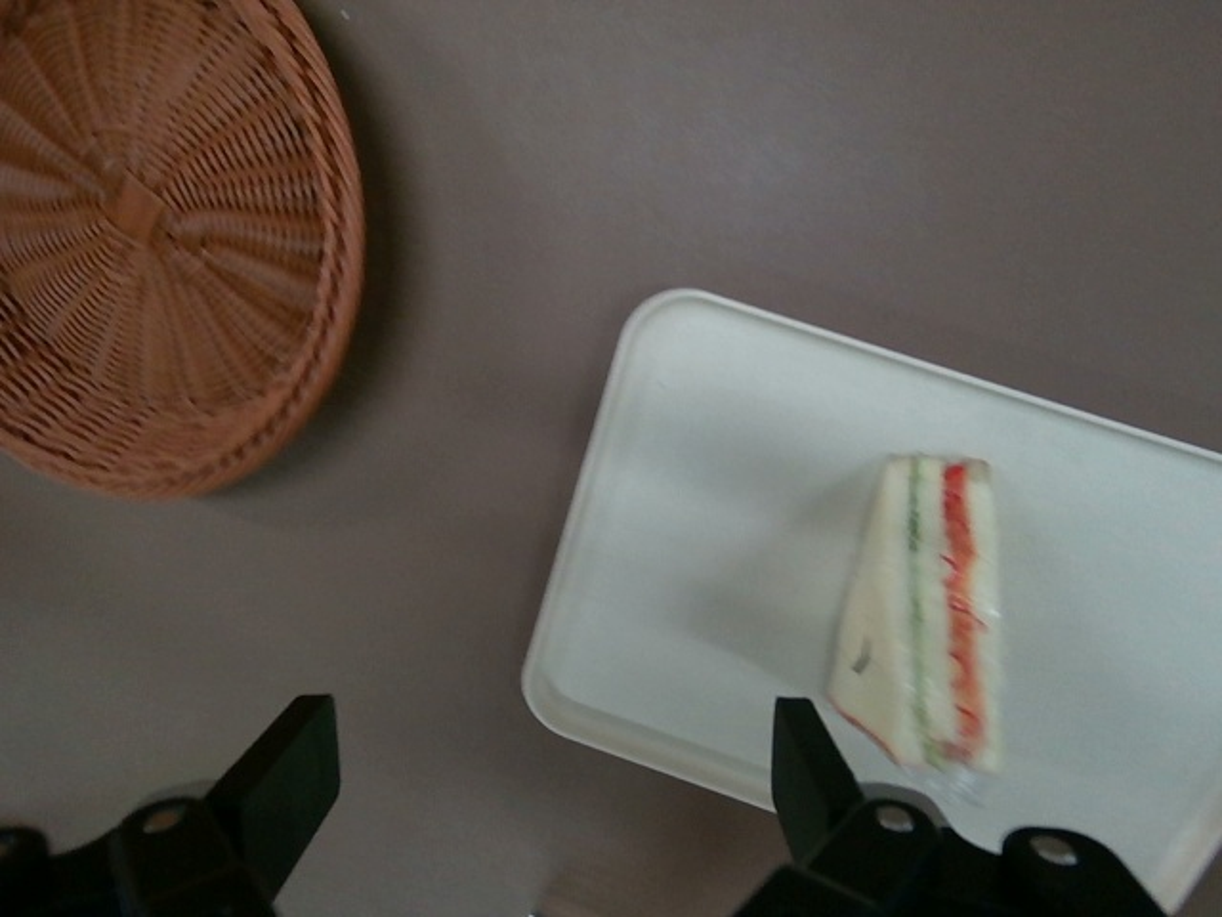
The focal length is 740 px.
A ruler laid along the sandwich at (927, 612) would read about 14.4 cm.
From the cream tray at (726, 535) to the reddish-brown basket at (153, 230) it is 34.8 cm.
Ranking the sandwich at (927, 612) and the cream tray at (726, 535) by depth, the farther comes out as the cream tray.
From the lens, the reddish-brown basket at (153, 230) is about 39.6 cm away.
